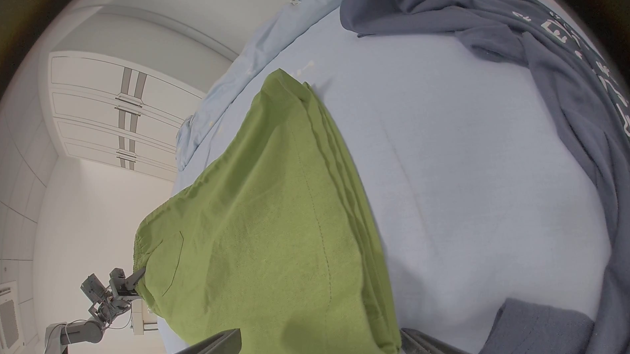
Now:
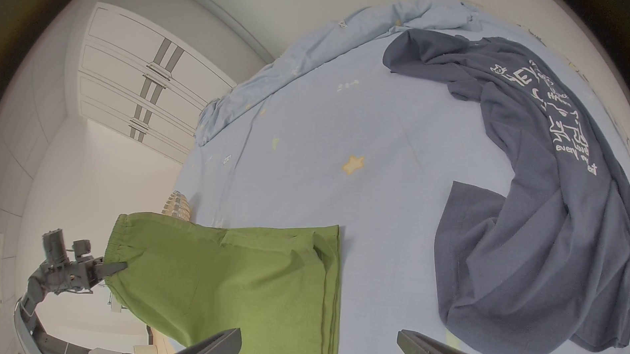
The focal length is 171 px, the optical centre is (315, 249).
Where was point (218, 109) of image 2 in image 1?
[190, 128]
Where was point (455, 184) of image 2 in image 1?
[505, 309]
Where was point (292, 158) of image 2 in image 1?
hidden
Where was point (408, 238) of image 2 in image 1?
out of view
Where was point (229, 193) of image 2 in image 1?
hidden
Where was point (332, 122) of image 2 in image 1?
hidden
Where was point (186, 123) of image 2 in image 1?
[170, 144]
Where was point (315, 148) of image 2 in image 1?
hidden
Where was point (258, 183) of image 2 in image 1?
hidden
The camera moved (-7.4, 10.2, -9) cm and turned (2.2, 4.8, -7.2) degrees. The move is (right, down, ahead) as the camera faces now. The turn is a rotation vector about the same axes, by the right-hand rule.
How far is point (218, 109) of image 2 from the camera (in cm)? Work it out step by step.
Match in image 1: (190, 128)
Lens distortion: too large to triangulate
Estimated depth ≈ 69.5 cm
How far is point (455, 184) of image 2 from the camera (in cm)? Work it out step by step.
Match in image 1: (505, 309)
Lens distortion: too large to triangulate
Estimated depth ≈ 13.9 cm
